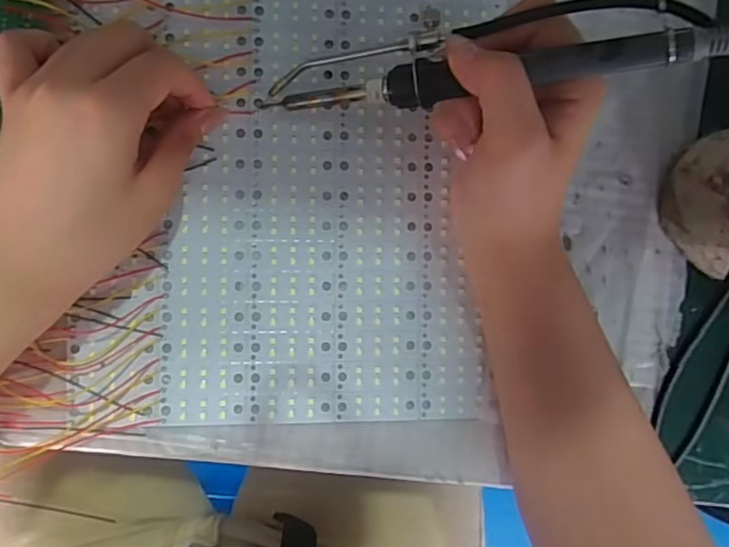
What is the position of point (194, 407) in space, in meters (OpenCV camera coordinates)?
(-0.090, 0.070, 0.304)

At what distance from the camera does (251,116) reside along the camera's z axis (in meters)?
0.30

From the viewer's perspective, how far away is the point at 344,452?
1.062 ft

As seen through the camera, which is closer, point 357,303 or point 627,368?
point 357,303

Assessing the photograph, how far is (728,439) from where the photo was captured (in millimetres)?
369

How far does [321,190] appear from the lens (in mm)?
310

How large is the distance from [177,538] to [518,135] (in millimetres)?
376

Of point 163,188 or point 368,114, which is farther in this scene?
point 368,114

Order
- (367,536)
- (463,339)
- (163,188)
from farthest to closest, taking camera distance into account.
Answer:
(367,536) > (463,339) > (163,188)

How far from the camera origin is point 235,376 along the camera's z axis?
308mm

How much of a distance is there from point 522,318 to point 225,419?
158mm

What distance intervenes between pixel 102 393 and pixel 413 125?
21.5cm

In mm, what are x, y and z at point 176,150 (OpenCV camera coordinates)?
(-90, -59, 269)

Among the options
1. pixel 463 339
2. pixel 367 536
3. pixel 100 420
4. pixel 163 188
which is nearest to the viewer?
pixel 163 188

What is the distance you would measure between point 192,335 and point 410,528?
273 millimetres

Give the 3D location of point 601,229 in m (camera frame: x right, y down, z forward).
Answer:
(0.130, -0.026, 0.342)

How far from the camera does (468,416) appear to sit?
0.34 meters

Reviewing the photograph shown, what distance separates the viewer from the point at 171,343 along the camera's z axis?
0.30m

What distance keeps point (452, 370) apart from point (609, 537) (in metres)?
0.10

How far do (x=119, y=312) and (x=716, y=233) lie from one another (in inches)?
12.16

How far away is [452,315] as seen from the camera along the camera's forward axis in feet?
1.08

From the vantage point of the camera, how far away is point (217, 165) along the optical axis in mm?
298

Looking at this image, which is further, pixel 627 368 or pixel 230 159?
pixel 627 368
